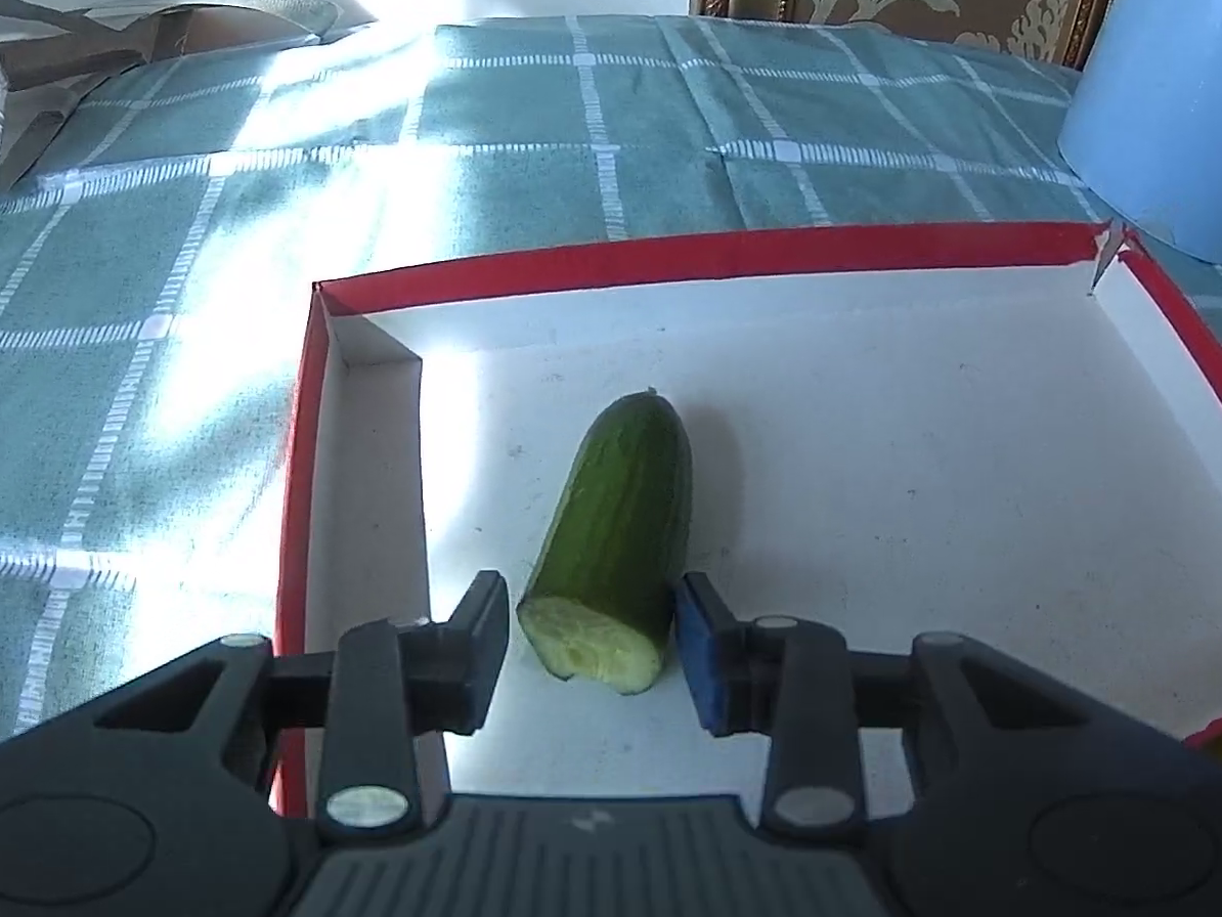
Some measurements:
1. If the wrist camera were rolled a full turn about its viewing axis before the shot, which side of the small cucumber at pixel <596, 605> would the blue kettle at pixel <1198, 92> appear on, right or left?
right
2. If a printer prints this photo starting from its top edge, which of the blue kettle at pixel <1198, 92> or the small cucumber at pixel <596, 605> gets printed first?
the blue kettle
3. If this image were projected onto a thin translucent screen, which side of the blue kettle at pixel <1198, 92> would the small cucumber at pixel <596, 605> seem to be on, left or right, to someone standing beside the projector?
left
